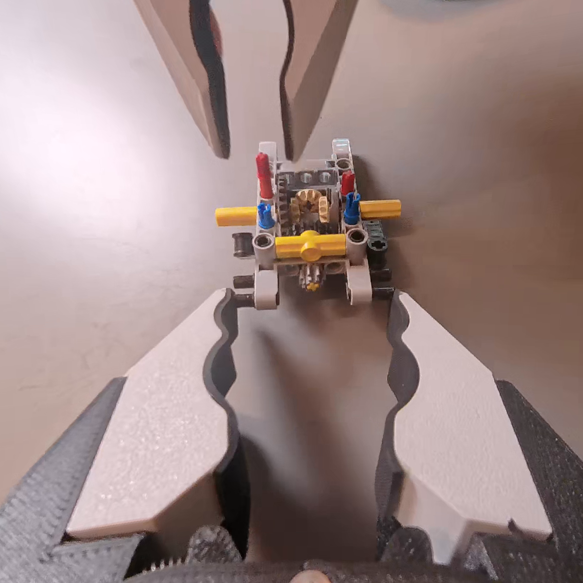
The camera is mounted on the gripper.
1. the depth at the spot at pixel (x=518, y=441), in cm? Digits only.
7.1
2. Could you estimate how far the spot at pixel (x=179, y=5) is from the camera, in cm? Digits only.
11.2
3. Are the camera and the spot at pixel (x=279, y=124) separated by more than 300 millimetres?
no
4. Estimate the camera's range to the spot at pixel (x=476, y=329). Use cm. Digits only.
14.4
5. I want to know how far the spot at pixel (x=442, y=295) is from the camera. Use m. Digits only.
0.152
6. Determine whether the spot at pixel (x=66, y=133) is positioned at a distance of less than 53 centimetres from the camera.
yes
